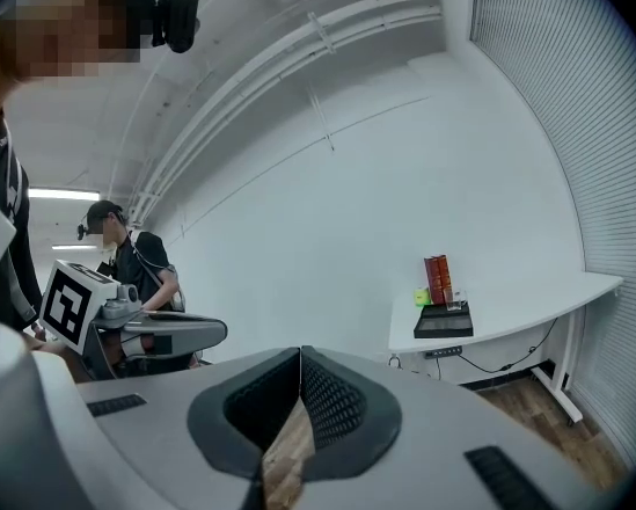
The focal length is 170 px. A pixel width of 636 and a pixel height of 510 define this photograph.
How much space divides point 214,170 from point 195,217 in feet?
2.27

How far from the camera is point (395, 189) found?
110.2 centimetres

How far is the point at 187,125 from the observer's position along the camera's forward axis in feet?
3.90

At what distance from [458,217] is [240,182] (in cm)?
191.0

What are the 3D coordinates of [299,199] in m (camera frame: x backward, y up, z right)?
(-1.384, 0.450, -0.147)

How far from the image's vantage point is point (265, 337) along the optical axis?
155.7 cm

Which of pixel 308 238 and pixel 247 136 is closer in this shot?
pixel 308 238

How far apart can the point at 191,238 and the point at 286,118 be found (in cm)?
192.5

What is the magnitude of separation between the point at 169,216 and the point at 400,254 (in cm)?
342.8

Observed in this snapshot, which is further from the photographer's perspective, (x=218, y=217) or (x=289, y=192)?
(x=218, y=217)

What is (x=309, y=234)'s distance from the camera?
4.442ft

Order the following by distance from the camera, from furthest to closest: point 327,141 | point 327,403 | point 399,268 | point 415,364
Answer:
point 327,141, point 399,268, point 415,364, point 327,403

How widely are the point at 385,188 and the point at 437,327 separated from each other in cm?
90.5

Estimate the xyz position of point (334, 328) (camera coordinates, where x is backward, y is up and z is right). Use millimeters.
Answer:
(-1287, -566, 131)

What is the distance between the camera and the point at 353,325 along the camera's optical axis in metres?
1.23

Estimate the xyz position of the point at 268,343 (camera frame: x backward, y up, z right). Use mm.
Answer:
(-1549, -871, -476)

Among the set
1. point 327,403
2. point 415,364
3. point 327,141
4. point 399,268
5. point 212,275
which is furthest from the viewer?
point 212,275

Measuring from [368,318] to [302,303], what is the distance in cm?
53.0

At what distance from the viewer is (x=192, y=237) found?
6.709 feet

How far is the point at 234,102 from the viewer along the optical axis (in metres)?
1.15

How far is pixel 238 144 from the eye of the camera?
5.525ft

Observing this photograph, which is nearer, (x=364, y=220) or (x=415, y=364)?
(x=415, y=364)

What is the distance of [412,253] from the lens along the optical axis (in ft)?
3.51
